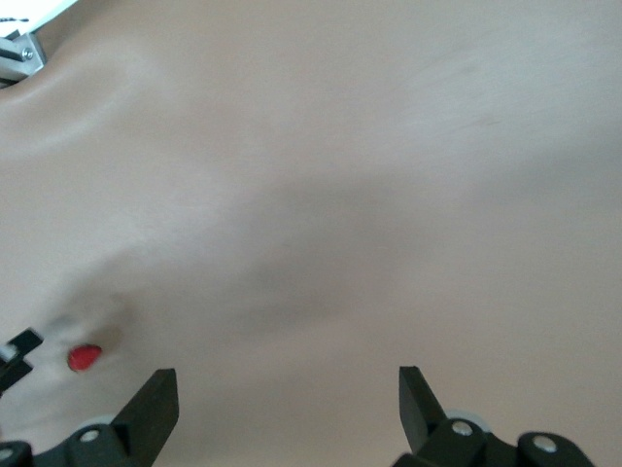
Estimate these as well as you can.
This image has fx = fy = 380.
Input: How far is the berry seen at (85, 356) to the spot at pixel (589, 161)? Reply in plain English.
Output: Looks like 60.8 centimeters.
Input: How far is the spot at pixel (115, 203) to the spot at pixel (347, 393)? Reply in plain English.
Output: Looks like 35.1 centimeters.
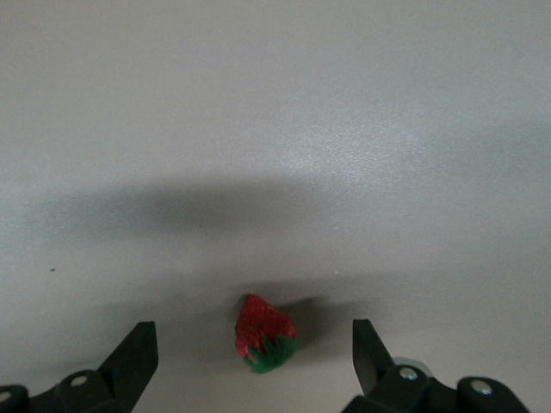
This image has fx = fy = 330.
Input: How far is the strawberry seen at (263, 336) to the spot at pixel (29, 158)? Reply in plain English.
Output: Looks like 16.1 centimeters.
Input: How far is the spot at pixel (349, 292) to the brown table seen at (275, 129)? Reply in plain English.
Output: Looks like 10.1 centimeters.
